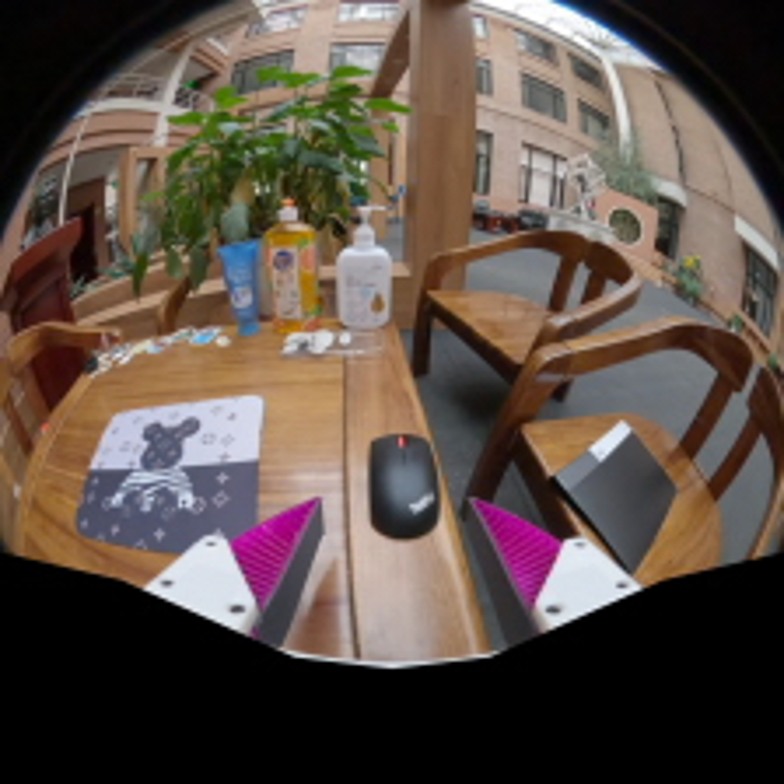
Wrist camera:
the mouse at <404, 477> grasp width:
5.2 cm
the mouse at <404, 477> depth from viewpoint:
23.4 cm
